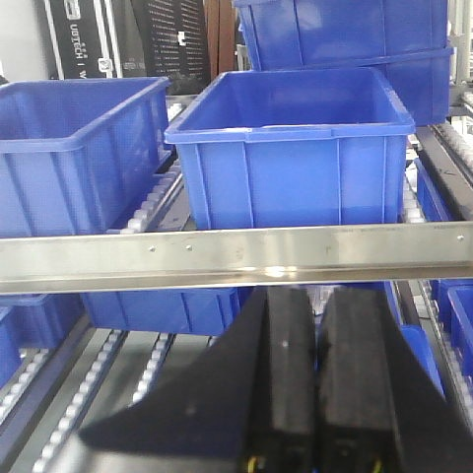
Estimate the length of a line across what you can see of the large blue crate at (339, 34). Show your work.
True size ≈ 43.5 cm
Endpoints: (243, 34), (446, 34)
Apparent size = 446 - 243 = 203 px
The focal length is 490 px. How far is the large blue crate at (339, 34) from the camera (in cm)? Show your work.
Distance from the camera = focal length × true size / apparent size = 490 × 43.5 / 203 = 105.0 cm
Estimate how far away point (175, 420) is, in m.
0.07
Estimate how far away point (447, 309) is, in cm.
127.5
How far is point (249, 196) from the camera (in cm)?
71.1
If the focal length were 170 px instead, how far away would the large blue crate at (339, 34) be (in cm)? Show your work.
Distance from the camera = focal length × true size / apparent size = 170 × 43.5 / 203 = 36.4 cm
